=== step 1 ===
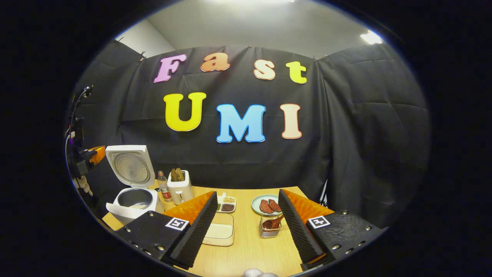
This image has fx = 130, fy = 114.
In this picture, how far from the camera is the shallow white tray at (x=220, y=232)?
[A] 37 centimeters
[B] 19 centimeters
[A] 37 centimeters
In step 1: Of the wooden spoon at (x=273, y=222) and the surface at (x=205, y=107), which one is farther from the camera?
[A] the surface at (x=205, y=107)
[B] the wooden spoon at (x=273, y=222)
[A] the surface at (x=205, y=107)
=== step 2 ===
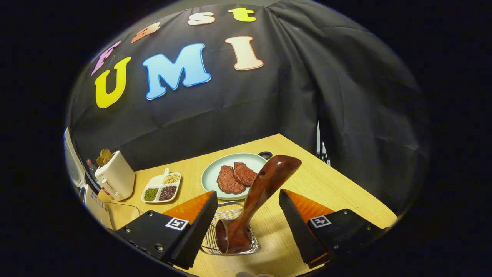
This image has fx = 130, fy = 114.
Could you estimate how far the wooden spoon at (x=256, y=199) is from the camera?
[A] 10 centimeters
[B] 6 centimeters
[A] 10 centimeters
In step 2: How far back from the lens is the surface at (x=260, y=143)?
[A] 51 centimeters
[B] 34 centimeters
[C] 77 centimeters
[A] 51 centimeters
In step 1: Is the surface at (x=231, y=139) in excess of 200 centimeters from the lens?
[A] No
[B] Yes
[A] No
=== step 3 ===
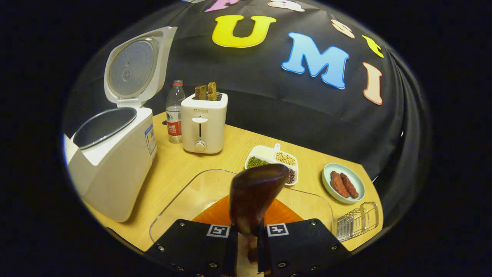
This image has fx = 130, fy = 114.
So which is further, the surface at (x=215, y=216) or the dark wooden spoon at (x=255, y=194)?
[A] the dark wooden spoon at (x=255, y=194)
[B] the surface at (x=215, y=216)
[B] the surface at (x=215, y=216)
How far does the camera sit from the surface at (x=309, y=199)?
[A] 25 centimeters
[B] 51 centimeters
[A] 25 centimeters
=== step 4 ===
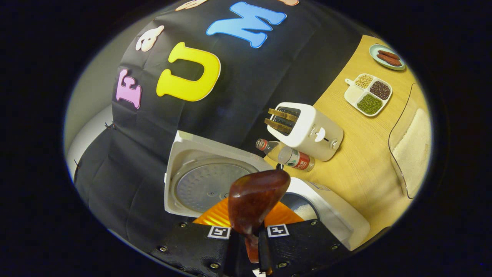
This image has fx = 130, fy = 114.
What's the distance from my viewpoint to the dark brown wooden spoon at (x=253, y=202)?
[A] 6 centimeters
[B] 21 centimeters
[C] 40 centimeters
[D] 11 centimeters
[A] 6 centimeters
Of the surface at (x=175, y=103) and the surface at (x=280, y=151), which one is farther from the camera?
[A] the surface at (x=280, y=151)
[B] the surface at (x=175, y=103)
[B] the surface at (x=175, y=103)
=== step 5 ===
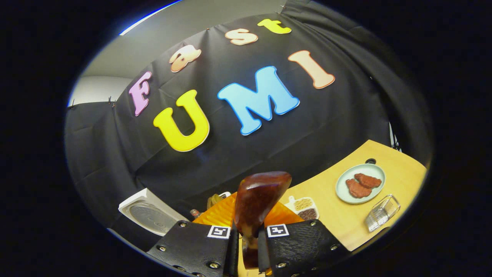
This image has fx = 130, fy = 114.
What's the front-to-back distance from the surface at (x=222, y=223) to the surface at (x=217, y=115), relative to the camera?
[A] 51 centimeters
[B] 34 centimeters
[A] 51 centimeters
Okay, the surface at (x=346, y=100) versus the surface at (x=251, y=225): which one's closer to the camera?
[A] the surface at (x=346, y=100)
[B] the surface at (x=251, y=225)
[B] the surface at (x=251, y=225)
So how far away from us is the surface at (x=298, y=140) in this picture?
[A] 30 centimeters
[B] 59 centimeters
[B] 59 centimeters
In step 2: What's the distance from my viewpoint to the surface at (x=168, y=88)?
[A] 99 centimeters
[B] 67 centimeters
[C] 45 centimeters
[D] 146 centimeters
[C] 45 centimeters
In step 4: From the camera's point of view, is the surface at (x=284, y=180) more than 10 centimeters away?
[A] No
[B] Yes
[A] No
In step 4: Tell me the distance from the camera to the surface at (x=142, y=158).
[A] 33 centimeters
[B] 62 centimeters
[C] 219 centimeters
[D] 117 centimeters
[B] 62 centimeters
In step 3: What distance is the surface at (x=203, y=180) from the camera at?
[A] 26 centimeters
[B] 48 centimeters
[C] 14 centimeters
[A] 26 centimeters
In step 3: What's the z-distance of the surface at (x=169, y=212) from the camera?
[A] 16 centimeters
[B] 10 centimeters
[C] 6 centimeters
[A] 16 centimeters
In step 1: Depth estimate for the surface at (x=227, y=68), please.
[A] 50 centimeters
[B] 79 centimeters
[B] 79 centimeters
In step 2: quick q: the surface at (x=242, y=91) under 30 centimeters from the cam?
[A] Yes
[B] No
[B] No
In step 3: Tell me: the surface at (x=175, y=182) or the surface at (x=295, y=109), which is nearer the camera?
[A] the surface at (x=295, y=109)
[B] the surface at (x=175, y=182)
[B] the surface at (x=175, y=182)
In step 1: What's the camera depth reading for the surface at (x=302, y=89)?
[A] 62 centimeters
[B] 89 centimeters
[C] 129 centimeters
[B] 89 centimeters
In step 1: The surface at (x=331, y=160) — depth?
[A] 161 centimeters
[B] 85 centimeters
[B] 85 centimeters
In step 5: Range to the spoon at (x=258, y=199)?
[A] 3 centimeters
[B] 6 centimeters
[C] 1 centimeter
[B] 6 centimeters
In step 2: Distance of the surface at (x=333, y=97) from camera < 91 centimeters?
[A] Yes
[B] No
[A] Yes
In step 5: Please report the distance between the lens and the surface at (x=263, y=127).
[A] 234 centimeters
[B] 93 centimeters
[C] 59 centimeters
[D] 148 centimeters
[C] 59 centimeters
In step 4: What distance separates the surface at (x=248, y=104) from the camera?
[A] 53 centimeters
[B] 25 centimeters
[A] 53 centimeters
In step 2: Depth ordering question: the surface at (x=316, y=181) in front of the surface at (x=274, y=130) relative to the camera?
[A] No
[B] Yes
[B] Yes
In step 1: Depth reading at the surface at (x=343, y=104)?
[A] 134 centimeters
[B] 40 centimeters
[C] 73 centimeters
[C] 73 centimeters
